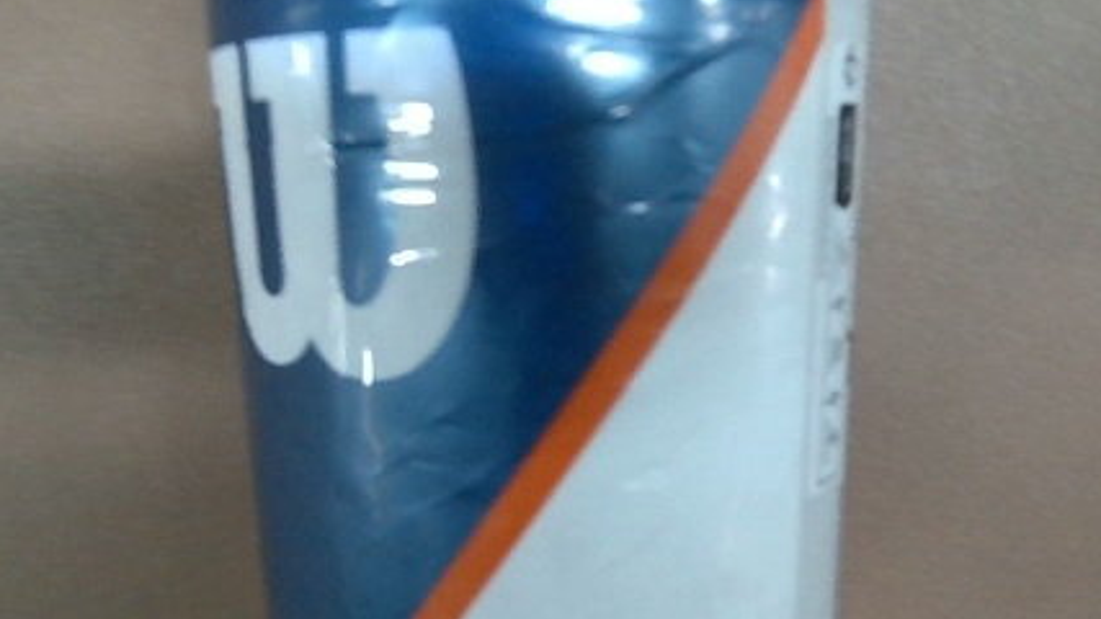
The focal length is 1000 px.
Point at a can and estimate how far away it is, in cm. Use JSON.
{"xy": [542, 39], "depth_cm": 8.7}
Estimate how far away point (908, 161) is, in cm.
15.5
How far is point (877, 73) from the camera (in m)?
0.15
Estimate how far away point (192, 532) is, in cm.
16.3
